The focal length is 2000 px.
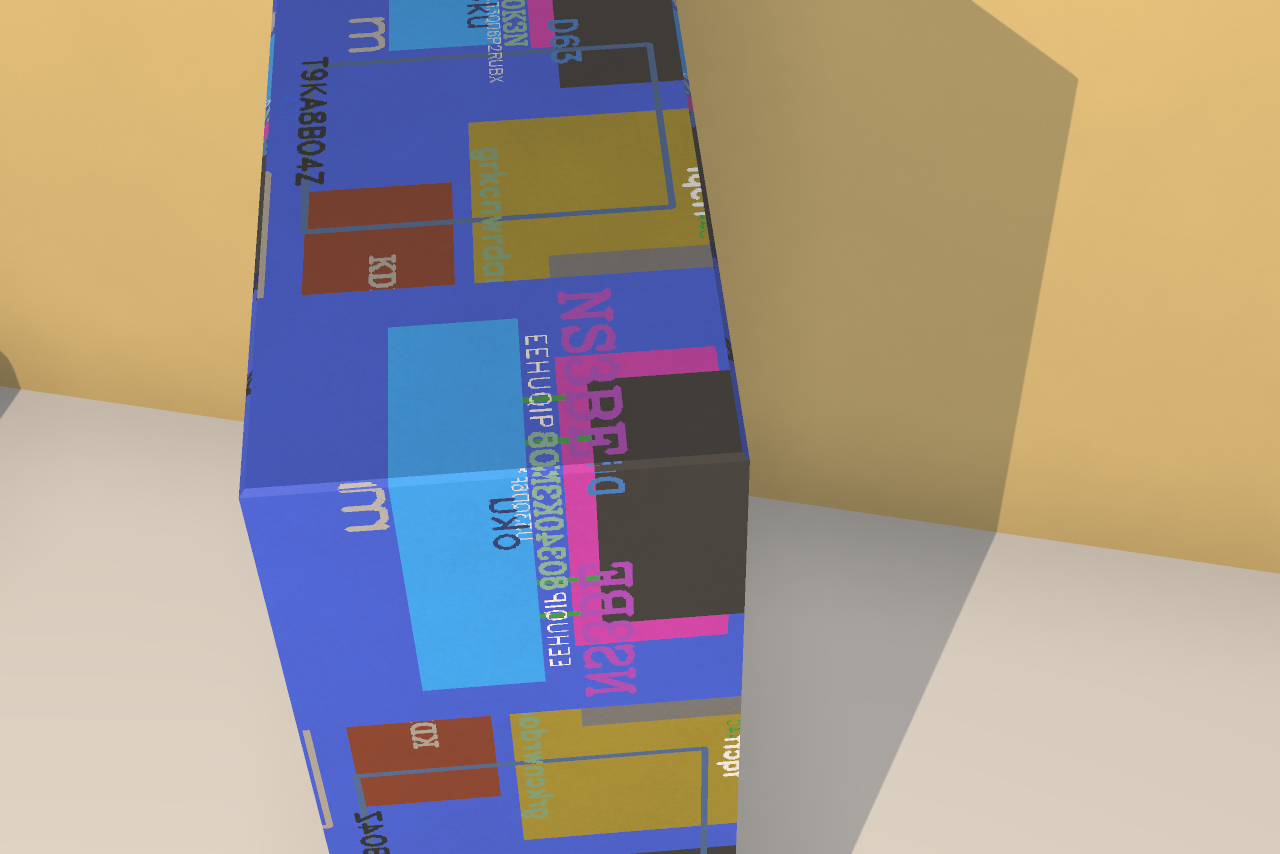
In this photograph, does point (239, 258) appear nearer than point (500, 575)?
No

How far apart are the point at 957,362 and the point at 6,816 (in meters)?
0.24

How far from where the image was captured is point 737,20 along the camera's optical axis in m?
0.40

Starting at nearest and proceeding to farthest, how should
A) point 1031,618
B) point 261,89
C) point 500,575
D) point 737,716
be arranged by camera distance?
point 500,575
point 737,716
point 261,89
point 1031,618

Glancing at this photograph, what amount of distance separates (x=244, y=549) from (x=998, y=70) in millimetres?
223

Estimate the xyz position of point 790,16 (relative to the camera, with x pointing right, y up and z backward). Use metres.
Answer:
(0.030, 0.082, -0.398)

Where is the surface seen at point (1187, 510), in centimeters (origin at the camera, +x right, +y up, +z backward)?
(13.1, -2.0, -47.8)

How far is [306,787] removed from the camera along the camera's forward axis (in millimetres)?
451

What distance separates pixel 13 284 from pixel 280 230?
0.25 m

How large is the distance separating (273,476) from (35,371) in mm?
308

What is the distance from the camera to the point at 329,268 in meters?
0.27

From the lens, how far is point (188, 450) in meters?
0.52

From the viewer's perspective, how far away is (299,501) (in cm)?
24.6

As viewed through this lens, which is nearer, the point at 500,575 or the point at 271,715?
the point at 500,575

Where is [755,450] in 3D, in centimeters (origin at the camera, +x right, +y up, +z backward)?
(2.9, -0.6, -49.4)

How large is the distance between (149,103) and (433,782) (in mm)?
216

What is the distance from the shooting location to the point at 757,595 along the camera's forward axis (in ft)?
1.59

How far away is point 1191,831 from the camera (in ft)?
1.44

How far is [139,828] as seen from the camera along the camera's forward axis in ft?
1.46

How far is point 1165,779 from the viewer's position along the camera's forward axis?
0.45 m

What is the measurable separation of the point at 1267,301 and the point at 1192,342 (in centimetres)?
2.0

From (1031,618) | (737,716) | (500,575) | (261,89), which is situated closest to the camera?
(500,575)

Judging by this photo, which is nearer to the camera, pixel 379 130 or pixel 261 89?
pixel 379 130
